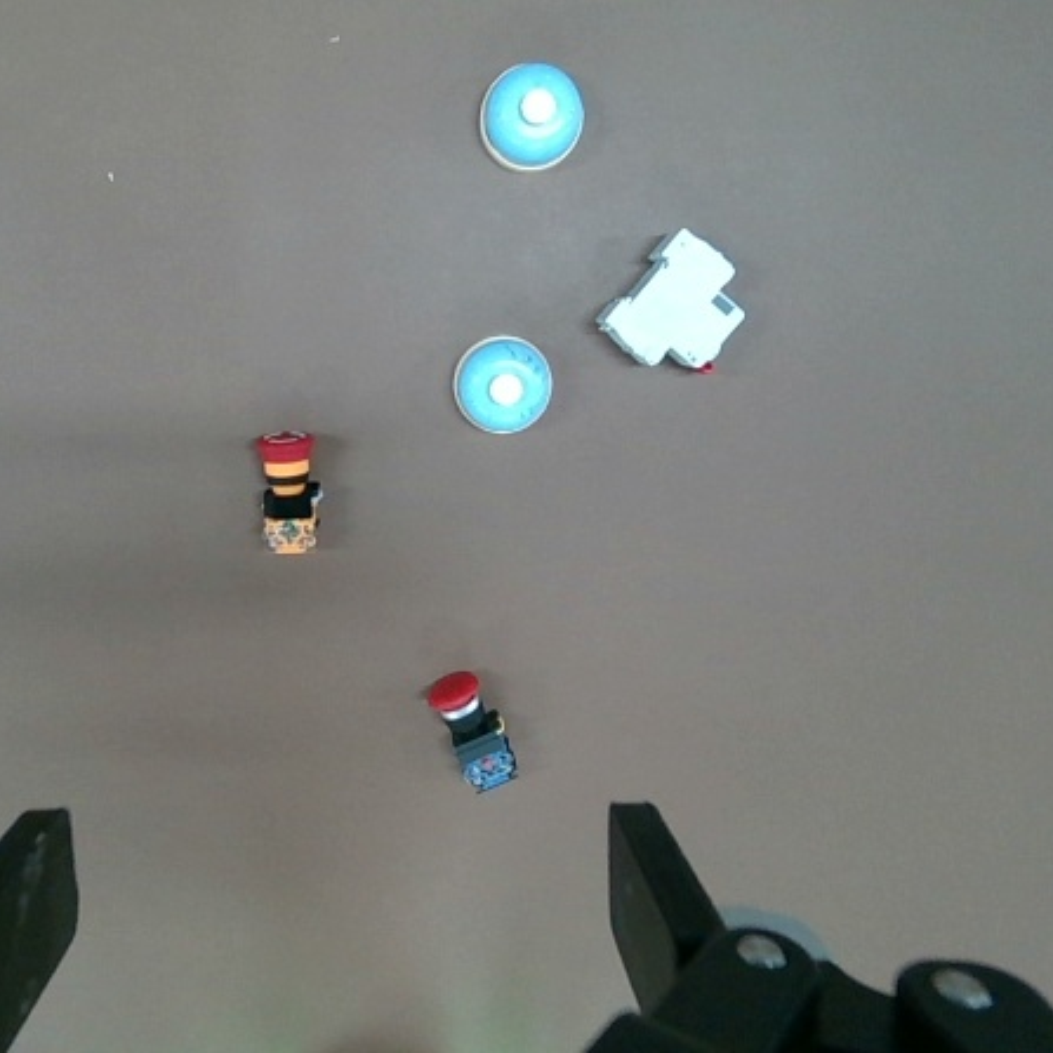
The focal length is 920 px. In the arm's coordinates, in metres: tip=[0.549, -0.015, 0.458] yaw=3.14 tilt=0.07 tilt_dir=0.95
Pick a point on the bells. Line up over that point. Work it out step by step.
Bells: pixel (505, 385)
Spot straight below the gripper: (407, 459)
Gap right in the picture: about 0.063 m
Gap up in the picture: about 0.051 m
Picture right, in the arm's axes = (cos(yaw), sin(yaw)) = (cos(3.14), sin(3.14)) = (-1.000, 0.002)
Picture up, in the arm's axes = (-sin(yaw), cos(yaw)) = (-0.002, -1.000)
Move = gap right * picture right + gap up * picture up = 0.063 * (-1.000, 0.002) + 0.051 * (-0.002, -1.000) = (-0.063, -0.051) m
Target = tip + move = (0.549, -0.015) + (-0.063, -0.051) = (0.486, -0.066) m
Length of the move = sqrt((-0.063)^2 + (-0.051)^2) = 0.081 m
Lined up before the move (within 0.02 m)? 0.081 >= 0.02, so no
